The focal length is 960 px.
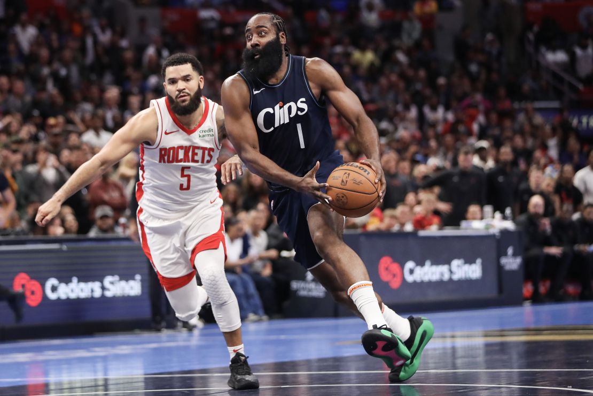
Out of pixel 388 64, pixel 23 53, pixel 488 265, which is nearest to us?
pixel 488 265

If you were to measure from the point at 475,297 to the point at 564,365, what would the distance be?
25.6ft

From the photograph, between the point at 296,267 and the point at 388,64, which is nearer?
the point at 296,267

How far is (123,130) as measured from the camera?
664cm

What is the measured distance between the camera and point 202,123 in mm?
6871

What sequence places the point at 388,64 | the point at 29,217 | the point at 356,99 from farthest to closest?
the point at 388,64 → the point at 29,217 → the point at 356,99

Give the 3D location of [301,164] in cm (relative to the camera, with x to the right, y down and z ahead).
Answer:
(3, -23, 644)

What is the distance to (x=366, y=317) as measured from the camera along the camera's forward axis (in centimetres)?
595

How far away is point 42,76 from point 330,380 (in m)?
11.1

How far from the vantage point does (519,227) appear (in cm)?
1552

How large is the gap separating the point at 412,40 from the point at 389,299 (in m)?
12.6

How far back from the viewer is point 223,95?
6.38 m

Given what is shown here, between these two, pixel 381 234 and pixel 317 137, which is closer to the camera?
pixel 317 137

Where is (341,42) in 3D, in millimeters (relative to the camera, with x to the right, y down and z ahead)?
(1095, -3779, 23203)

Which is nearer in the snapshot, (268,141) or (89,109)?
(268,141)

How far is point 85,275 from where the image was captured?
1145 centimetres

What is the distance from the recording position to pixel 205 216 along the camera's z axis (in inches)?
269

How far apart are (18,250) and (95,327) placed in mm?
1359

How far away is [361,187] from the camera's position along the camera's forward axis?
5879 millimetres

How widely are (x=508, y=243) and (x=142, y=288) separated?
6009 millimetres

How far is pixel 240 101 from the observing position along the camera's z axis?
6.31 meters

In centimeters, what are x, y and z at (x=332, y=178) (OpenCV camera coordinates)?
(23, -12, 602)

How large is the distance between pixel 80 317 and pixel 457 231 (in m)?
5.77
